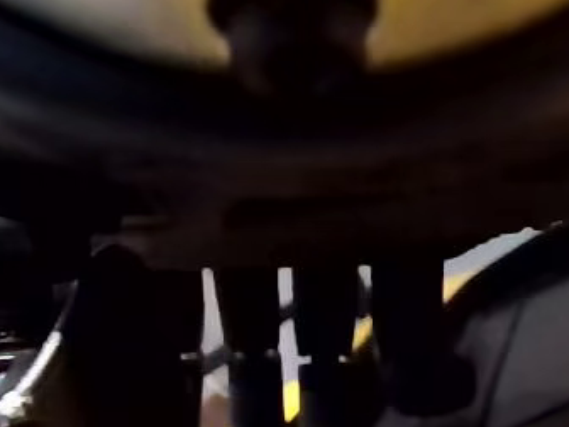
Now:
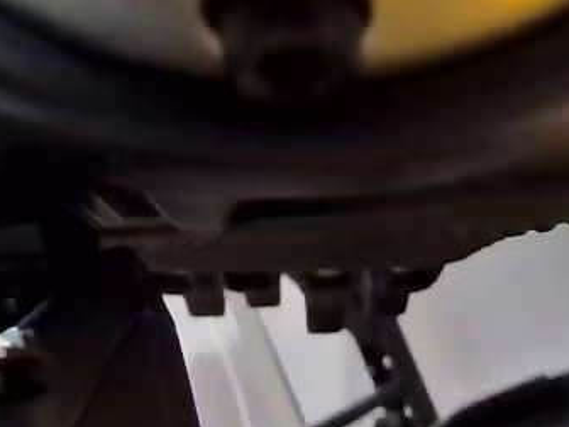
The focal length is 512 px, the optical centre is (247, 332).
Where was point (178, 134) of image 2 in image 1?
on the gripper
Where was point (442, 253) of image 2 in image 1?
on the gripper
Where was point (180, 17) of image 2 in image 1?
moved
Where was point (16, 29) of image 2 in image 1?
on the gripper
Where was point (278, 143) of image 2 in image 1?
on the gripper
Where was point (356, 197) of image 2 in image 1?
on the gripper
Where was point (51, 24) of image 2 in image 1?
on the gripper
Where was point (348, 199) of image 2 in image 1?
on the gripper
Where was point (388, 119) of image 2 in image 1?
on the gripper
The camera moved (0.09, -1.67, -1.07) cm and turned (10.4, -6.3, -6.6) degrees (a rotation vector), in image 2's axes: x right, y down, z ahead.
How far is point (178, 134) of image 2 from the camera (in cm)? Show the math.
Match in image 1: it moves with the camera, so can't triangulate
Depth ~ 5.7 cm
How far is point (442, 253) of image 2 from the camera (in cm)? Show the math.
Match in image 1: it moves with the camera, so can't triangulate
Depth ~ 7.8 cm
